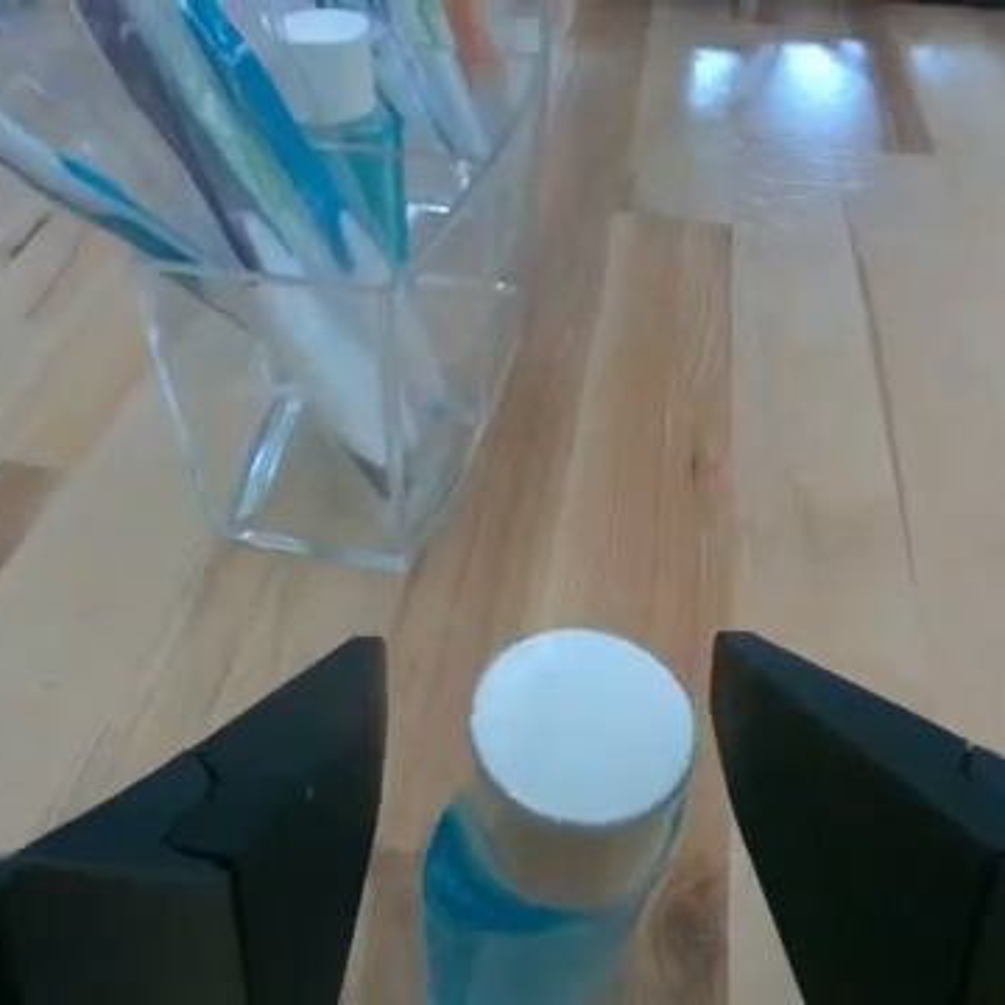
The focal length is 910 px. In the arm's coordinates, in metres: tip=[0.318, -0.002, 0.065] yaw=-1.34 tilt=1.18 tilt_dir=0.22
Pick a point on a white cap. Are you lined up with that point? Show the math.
White cap: pixel (576, 752)
Going straight down, the gripper lands at: (530, 934)
Gap right in the picture: about -0.001 m
Gap up in the picture: about -0.018 m (measured parallel to the ground, though from here the point appears above the landing spot)
Picture right, in the arm's axes = (cos(yaw), sin(yaw)) = (cos(-1.34), sin(-1.34)) = (0.229, -0.973)
Picture up, in the arm's axes = (-sin(yaw), cos(yaw)) = (0.973, 0.229)
Move = gap right * picture right + gap up * picture up = -0.001 * (0.229, -0.973) + (-0.018) * (0.973, 0.229) = (-0.018, -0.003) m
Target = tip + move = (0.318, -0.002) + (-0.018, -0.003) = (0.300, -0.005) m
Length of the move = sqrt((-0.018)^2 + (-0.003)^2) = 0.018 m
Lined up (within 0.02 m)? 0.018 < 0.02, so yes
